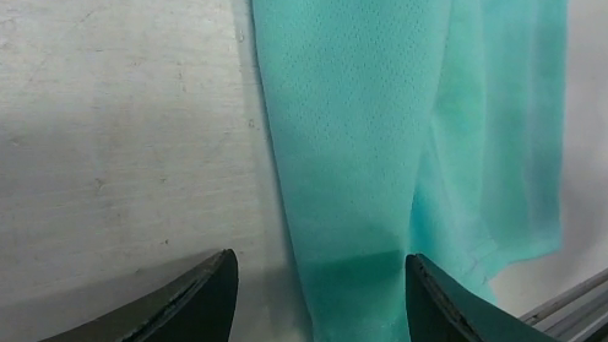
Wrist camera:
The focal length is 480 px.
tool tip to the sea-green cloth at (410, 22) along axis: 5.8 centimetres
sideways offset of the sea-green cloth at (410, 22) from fingertips: right: 2.7 centimetres
